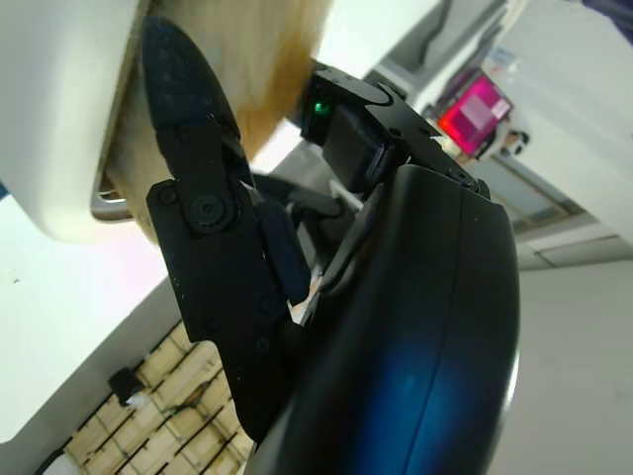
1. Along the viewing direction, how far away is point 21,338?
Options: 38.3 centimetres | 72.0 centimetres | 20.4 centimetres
38.3 centimetres
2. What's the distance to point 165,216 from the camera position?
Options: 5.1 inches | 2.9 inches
2.9 inches
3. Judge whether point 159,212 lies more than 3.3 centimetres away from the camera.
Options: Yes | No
Yes
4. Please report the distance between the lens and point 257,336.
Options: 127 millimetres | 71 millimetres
71 millimetres
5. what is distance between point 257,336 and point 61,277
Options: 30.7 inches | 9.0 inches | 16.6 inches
16.6 inches
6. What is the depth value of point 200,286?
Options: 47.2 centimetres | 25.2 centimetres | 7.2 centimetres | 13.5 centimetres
7.2 centimetres
